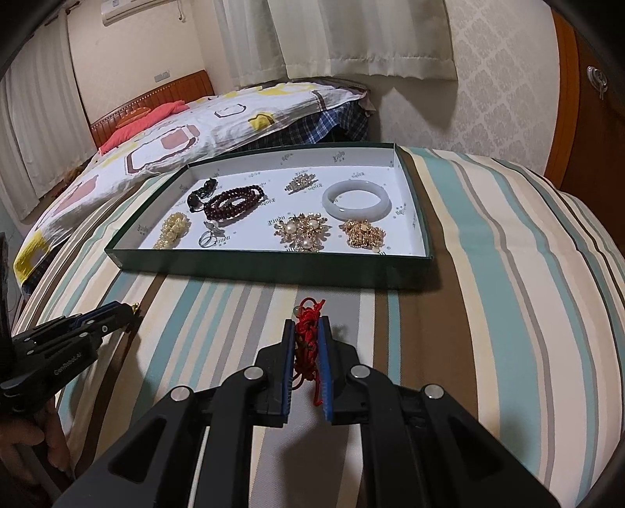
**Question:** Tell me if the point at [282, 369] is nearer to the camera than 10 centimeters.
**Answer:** Yes.

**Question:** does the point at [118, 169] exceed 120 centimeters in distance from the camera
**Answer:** No.

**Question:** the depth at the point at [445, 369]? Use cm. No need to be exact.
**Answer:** It's about 12 centimeters away.

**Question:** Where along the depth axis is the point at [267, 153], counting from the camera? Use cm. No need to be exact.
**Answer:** Depth: 31 centimeters.

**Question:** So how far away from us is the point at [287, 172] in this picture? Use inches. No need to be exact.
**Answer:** About 12 inches from the camera.

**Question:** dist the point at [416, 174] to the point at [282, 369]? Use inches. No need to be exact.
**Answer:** It comes to 11 inches.

